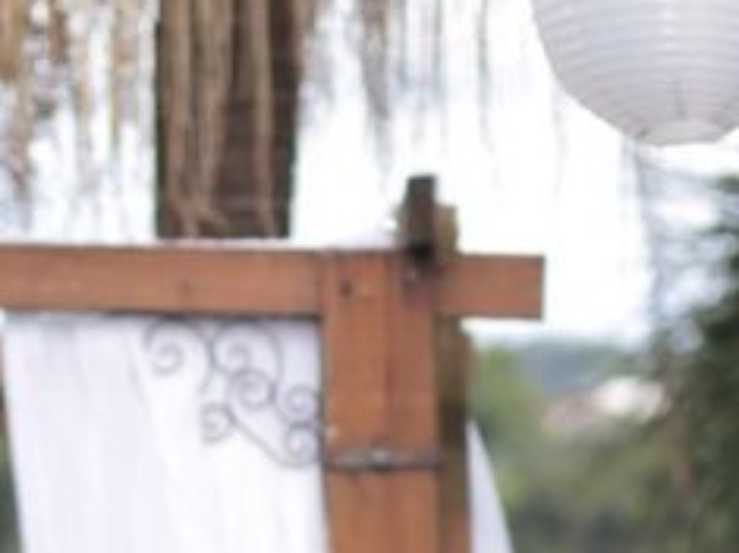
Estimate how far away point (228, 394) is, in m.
5.430
